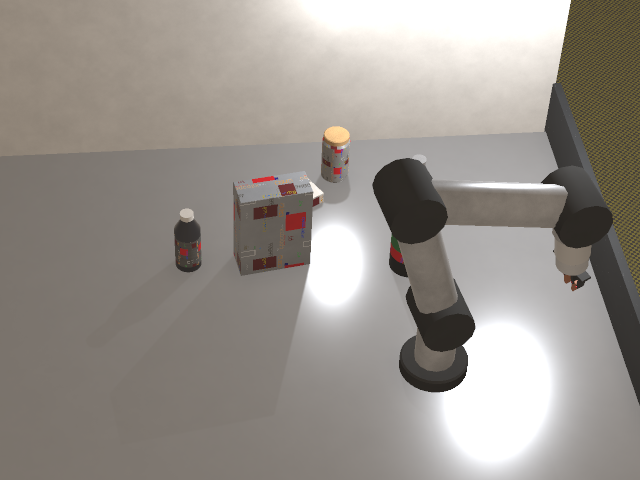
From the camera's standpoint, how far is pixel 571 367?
3.118 m

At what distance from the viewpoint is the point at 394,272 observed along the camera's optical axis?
10.836 ft

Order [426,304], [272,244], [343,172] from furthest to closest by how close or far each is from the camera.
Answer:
[343,172]
[272,244]
[426,304]

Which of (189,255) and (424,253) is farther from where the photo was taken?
(189,255)

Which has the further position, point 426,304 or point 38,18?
point 38,18

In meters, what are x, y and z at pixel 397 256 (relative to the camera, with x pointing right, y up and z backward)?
(0.171, -0.036, -3.263)

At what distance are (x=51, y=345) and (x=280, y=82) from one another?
0.876 meters

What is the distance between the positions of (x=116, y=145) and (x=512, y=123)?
0.990 m

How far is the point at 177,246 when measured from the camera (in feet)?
10.623

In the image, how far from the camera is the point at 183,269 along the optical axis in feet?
10.751

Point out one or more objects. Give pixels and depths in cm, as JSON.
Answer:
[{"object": "jar", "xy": [335, 154], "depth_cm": 344.4}, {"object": "box", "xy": [272, 222], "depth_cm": 319.0}]

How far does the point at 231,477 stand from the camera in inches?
113.42

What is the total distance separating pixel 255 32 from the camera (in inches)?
135.08

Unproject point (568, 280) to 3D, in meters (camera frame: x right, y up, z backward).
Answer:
(0.512, -0.083, -3.040)

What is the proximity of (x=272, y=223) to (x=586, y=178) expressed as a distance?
0.712 m

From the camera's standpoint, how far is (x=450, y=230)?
340.8 centimetres

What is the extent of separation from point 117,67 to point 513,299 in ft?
3.501

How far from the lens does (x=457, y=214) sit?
273.7 cm
